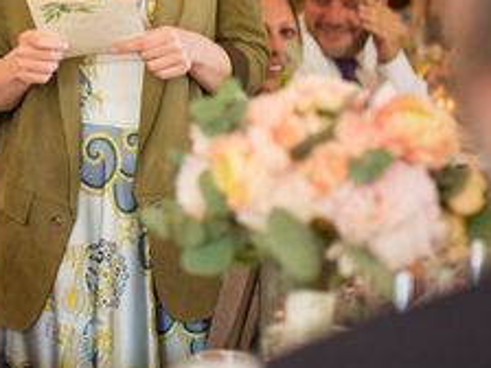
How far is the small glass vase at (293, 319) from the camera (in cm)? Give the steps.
Opposite edges: (267, 268), (267, 359)
Physical size ≈ 9.1 cm
Size in pixels = 359 - 268 = 91 px
Focal length ≈ 1400 px
Depth = focal length × physical size / size in pixels = 1400 × 9.1 / 91 = 140.0 cm
